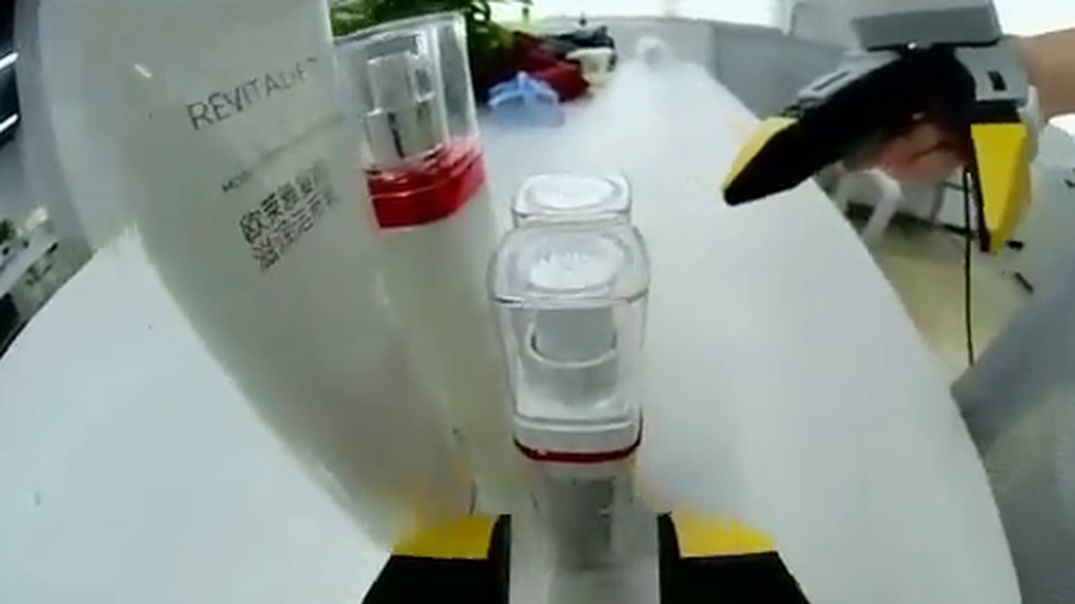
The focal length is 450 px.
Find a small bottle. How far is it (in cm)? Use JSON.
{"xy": [566, 282], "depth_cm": 7.4}
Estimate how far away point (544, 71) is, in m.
0.717
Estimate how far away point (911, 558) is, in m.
0.127
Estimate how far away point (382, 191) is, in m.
0.094
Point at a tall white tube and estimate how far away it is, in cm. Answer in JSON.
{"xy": [278, 139], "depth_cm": 5.3}
